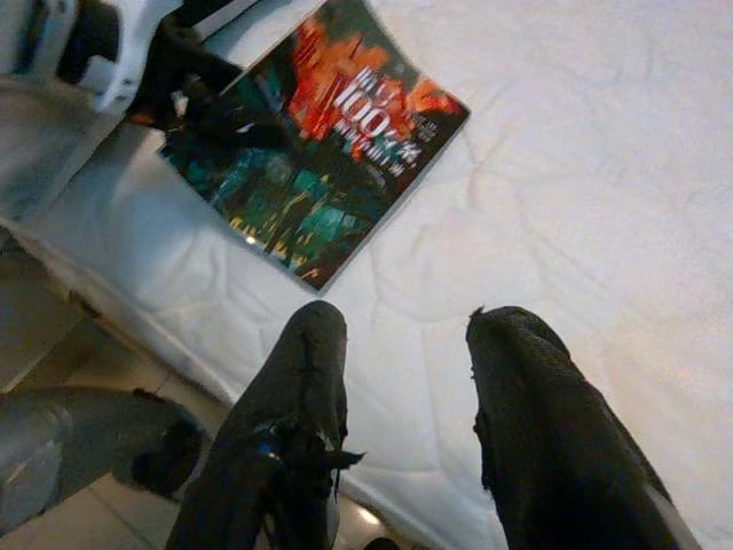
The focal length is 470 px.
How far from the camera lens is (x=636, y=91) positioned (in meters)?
0.365

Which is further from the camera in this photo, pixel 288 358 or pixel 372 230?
pixel 372 230

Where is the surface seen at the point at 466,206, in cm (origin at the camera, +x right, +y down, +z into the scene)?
(7.2, -4.7, 32.6)

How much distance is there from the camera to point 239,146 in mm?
322

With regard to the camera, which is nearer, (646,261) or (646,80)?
(646,261)

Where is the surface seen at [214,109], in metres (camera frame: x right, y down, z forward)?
(-0.094, -0.103, 0.293)

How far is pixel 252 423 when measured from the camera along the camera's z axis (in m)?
0.065

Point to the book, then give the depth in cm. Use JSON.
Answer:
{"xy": [310, 150], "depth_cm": 33.3}

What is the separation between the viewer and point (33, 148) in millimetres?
320

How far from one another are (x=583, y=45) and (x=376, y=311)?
29.4 cm

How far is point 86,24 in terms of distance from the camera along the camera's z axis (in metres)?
0.230

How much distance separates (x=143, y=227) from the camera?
13.70 inches

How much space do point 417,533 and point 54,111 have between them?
0.376 meters

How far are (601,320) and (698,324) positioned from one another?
0.182 ft

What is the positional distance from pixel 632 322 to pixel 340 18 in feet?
0.960

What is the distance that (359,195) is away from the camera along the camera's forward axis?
0.327m

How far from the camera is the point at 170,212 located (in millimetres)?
342

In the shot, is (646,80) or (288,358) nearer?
(288,358)
